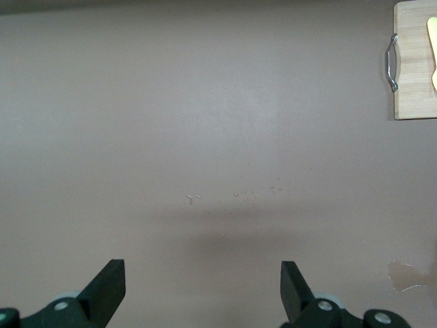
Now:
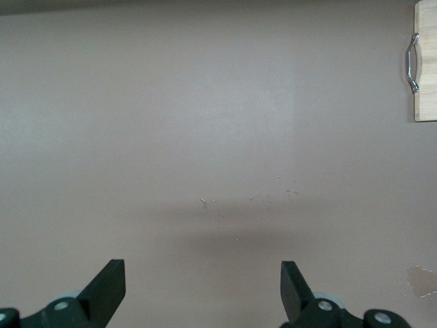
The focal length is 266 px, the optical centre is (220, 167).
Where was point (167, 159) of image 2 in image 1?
[154, 156]
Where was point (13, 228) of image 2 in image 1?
[4, 224]
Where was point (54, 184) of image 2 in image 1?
[44, 180]
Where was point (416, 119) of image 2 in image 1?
[396, 117]
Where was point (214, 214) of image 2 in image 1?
[200, 210]
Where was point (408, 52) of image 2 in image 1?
[388, 52]
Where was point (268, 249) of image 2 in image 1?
[252, 244]
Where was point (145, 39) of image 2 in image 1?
[133, 40]
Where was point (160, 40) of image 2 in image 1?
[147, 40]
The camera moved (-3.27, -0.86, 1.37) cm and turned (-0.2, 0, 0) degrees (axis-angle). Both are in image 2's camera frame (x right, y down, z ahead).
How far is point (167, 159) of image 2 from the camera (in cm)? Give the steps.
In image 1: (154, 156)
Lens distortion: small
With the camera's turn undone = (154, 156) rotated by (0.2, 0, 0) degrees = (154, 155)
Parallax in x = 154 - 167 = -13 px
Pixels from centre = 154 - 220 = -66 px
Depth = (focal length * move right - pixels from centre * move ahead) / parallax = (266 * (-3.27) - (-66) * 1.37) / (-13) = (-869.82 - (-90.42)) / (-13) = -779.4 / (-13) = 60.0 cm
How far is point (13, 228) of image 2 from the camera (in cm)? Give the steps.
In image 1: (4, 224)
Lens distortion: small
With the camera's turn undone = (4, 224) rotated by (0.2, 0, 0) degrees = (4, 223)
Parallax in x = 4 - 13 = -9 px, too small to triangulate
Estimated depth: about 63.3 cm
